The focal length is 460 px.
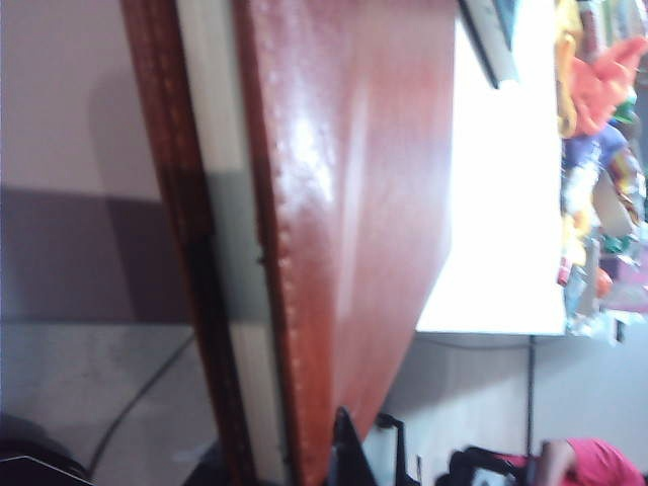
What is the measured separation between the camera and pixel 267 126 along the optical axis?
5.8cm

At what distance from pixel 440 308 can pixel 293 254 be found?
257 mm

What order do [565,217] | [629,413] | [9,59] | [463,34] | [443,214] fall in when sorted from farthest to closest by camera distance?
[629,413] > [565,217] > [463,34] > [443,214] > [9,59]

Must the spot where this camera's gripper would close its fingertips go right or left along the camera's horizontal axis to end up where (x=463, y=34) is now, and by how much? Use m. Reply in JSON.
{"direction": "right", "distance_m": 0.103}

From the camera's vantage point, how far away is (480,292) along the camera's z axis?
395 mm

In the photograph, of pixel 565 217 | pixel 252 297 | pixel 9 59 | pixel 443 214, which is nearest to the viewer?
pixel 252 297

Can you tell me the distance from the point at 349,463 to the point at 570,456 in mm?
2027

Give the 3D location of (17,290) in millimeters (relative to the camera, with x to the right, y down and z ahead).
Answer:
(-61, 9, 89)

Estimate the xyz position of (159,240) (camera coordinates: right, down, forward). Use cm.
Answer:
(-4.3, -0.1, 11.5)

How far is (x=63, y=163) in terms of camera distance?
0.096 m

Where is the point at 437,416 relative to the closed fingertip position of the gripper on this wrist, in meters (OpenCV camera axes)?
(0.494, 0.756, 2.030)

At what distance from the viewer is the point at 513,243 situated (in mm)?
517

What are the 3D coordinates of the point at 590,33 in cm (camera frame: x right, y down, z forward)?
(45.7, -37.3, 81.7)

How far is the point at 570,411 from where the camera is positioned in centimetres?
397.0

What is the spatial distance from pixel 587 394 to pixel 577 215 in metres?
3.742

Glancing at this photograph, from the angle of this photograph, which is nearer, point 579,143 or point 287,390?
point 287,390

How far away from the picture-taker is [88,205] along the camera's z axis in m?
0.101

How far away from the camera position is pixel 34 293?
0.302 ft

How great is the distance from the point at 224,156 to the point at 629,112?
44.57 inches

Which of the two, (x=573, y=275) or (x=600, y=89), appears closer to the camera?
(x=600, y=89)

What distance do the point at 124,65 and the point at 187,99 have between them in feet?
0.212

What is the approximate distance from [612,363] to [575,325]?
140.42 inches

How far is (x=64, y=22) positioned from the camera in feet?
0.312

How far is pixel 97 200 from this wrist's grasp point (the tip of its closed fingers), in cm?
6.4

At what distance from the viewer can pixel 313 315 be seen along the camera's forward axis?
0.235ft

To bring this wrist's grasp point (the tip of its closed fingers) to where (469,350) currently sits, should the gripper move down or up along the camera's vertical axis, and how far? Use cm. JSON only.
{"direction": "down", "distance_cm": 54.6}
